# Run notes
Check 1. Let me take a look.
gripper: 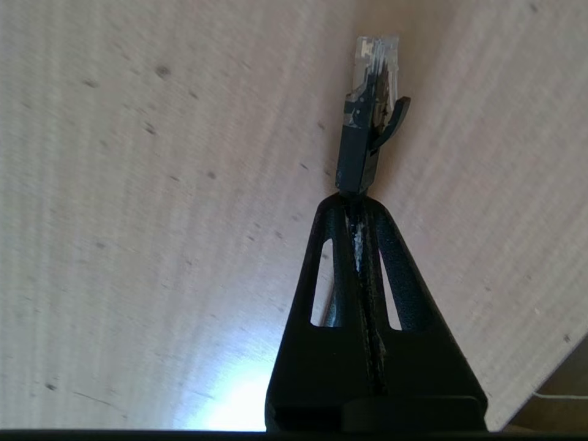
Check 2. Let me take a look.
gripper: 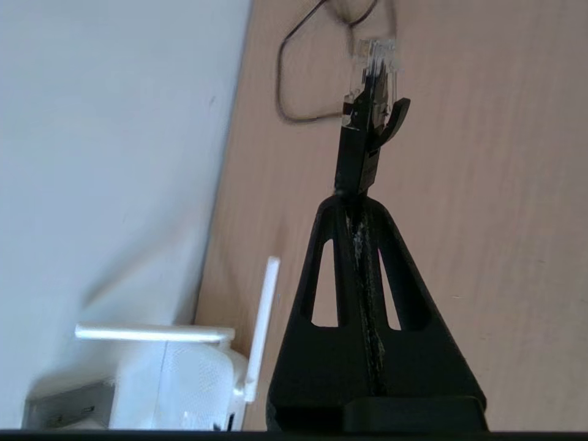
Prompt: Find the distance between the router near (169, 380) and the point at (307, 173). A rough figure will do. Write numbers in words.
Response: Three hundred twenty-two millimetres

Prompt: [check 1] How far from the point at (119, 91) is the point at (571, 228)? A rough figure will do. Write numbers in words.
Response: One hundred forty-three millimetres

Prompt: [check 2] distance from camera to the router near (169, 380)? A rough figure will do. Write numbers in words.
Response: Five hundred twenty-six millimetres

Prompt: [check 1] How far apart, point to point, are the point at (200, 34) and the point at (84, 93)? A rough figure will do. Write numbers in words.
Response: Thirty-seven millimetres

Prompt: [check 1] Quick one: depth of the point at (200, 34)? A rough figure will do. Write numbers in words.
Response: One hundred four millimetres

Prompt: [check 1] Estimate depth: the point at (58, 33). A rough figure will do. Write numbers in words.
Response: One hundred six millimetres

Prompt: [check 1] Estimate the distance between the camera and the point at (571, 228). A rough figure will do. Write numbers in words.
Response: One hundred twenty-five millimetres

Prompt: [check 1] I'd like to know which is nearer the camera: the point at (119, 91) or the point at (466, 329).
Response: The point at (119, 91)

